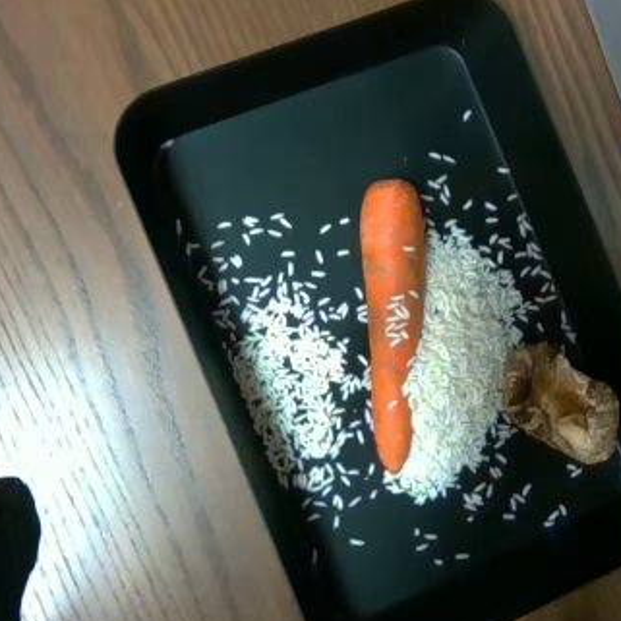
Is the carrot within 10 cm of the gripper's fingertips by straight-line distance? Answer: no
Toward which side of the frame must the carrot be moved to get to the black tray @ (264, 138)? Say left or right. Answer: left
